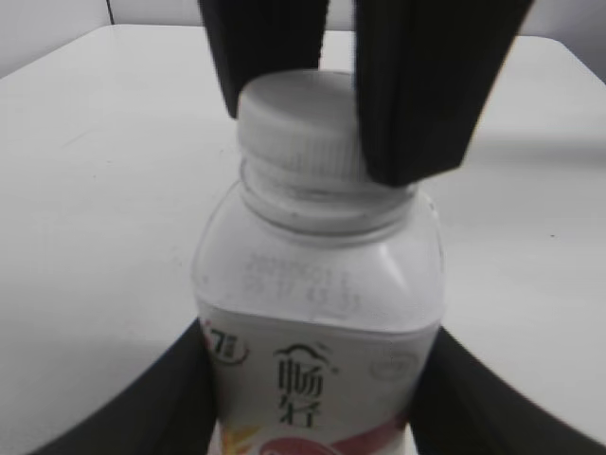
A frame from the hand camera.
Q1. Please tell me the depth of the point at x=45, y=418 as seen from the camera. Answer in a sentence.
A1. The point at x=45, y=418 sits 169 mm from the camera.

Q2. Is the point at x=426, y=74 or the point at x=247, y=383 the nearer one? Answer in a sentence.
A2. Looking at the point at x=426, y=74 and the point at x=247, y=383, the camera sits closer to the point at x=426, y=74.

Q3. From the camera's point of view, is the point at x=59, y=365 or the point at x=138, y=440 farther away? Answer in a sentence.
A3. Comparing the point at x=59, y=365 and the point at x=138, y=440, the more distant object is the point at x=59, y=365.

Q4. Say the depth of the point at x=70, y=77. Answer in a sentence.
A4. The point at x=70, y=77 lies at roughly 475 mm from the camera.

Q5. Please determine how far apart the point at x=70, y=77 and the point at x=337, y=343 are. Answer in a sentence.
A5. The Euclidean distance from the point at x=70, y=77 to the point at x=337, y=343 measures 483 mm.

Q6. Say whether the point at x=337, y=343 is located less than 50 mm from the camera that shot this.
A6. nope

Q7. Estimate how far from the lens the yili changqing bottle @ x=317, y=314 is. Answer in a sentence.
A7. Relative to the camera, the yili changqing bottle @ x=317, y=314 sits at a depth of 88 mm.

